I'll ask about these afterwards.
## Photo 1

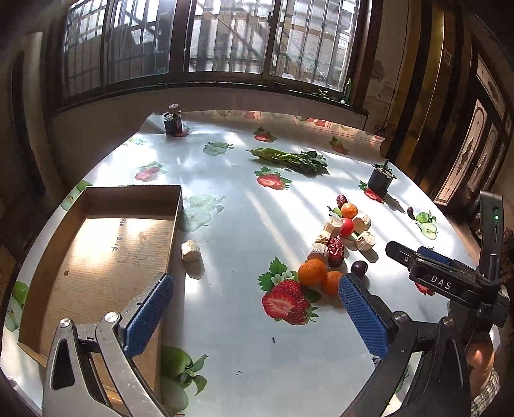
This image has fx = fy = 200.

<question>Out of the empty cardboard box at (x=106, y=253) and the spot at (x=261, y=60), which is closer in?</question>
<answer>the empty cardboard box at (x=106, y=253)</answer>
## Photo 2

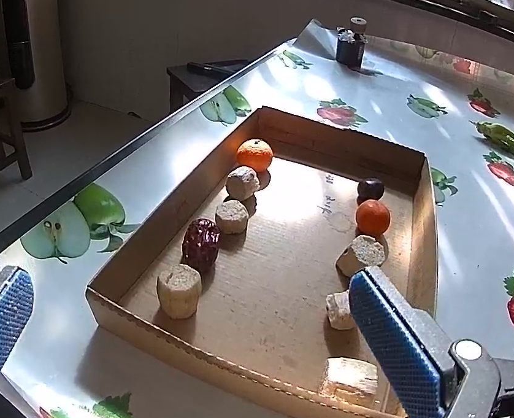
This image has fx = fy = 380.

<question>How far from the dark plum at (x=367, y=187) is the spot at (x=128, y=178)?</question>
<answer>22.7 cm</answer>
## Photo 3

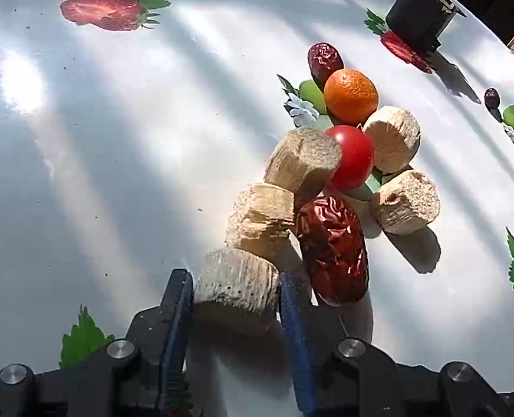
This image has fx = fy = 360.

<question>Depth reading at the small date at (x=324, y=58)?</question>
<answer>21.3 cm</answer>
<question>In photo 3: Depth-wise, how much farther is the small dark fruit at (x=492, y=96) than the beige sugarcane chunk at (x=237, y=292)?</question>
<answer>19.2 cm</answer>
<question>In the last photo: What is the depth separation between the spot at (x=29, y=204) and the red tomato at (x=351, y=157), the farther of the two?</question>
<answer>4.0 cm</answer>
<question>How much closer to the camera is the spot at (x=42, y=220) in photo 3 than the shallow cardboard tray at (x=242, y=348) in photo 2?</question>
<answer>11.2 cm</answer>
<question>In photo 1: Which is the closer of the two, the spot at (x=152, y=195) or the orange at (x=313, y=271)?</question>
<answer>the orange at (x=313, y=271)</answer>
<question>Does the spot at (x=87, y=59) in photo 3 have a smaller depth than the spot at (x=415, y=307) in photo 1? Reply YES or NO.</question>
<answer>YES</answer>
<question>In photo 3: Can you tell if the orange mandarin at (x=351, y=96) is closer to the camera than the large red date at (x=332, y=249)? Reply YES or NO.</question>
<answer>NO</answer>
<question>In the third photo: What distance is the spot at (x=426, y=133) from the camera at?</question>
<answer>24.1 cm</answer>
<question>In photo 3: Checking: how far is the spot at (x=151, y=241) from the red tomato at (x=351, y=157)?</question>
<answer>9.5 cm</answer>
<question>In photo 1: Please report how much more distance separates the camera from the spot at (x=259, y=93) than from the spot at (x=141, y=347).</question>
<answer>100.9 cm</answer>
